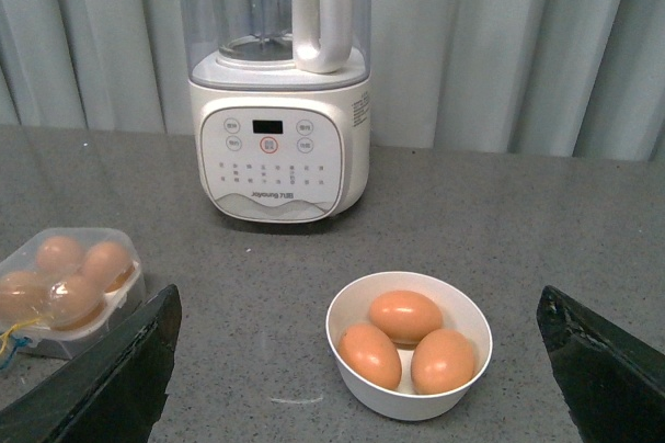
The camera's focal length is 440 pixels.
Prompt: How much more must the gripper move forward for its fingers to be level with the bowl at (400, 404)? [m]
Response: Around 0.107 metres.

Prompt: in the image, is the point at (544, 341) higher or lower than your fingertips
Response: Lower.

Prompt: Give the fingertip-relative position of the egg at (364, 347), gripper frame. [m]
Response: Right: 0.027 metres, then down: 0.181 metres, then forward: 0.144 metres.

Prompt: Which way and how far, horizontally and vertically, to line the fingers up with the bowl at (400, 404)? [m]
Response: Right: 0.049 metres, then down: 0.194 metres.

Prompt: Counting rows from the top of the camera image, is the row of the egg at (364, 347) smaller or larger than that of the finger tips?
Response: Larger.

